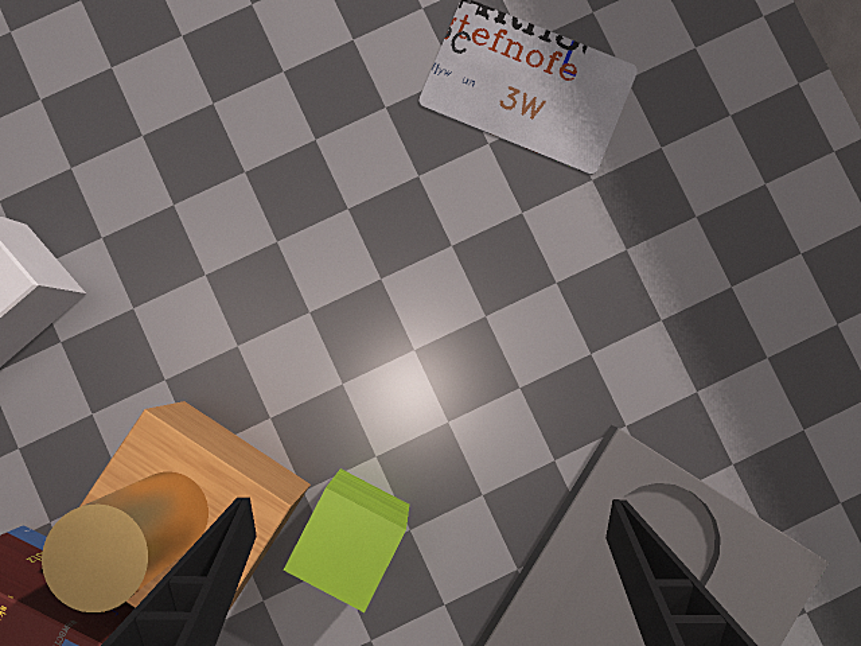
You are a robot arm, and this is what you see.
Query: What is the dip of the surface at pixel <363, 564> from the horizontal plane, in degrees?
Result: 0 degrees
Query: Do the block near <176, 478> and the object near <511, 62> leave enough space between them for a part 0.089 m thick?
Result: yes
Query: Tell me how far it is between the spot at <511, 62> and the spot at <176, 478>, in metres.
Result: 0.221 m
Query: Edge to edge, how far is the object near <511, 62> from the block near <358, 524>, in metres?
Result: 0.162 m
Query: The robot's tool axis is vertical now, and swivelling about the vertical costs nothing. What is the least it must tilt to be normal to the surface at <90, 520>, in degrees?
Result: 0 degrees
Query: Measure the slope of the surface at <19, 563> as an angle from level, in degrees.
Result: 90 degrees
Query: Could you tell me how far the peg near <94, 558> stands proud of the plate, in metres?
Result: 0.044 m
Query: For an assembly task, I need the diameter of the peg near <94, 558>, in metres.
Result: 0.031 m
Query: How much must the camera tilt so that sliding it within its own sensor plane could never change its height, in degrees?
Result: 3 degrees
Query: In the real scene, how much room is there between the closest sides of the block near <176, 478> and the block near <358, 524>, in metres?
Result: 0.008 m
